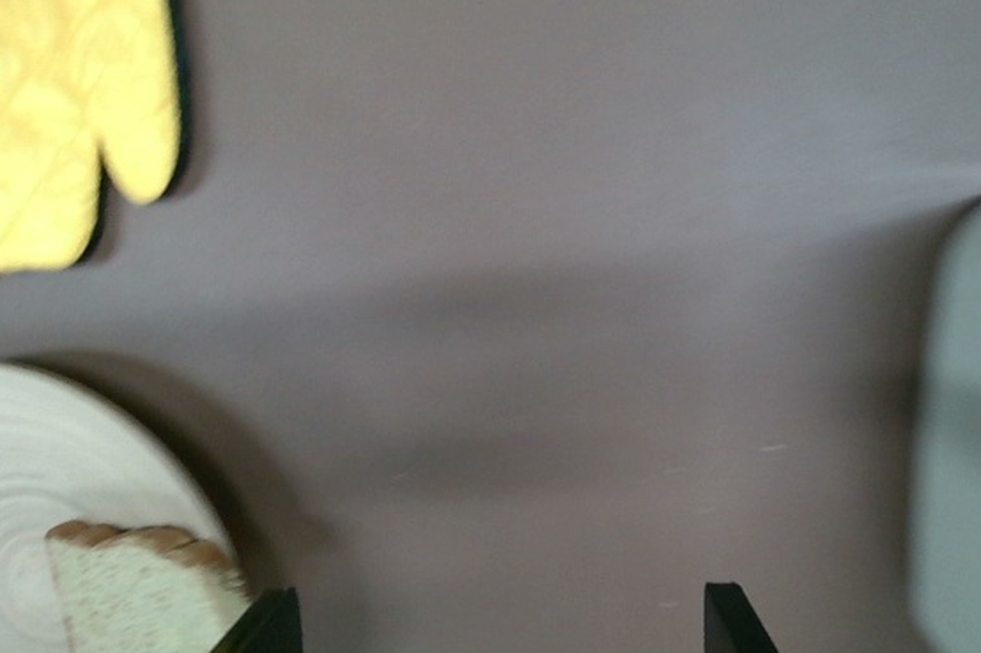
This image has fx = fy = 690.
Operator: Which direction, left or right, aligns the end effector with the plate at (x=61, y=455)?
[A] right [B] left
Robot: B
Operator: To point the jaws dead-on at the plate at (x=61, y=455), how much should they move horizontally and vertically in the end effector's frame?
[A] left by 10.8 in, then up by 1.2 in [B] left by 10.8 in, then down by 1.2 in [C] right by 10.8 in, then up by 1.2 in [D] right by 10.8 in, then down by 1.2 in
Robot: B
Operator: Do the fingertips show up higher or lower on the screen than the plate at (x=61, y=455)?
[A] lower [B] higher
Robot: A
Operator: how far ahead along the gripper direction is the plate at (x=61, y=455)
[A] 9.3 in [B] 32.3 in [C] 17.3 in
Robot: A
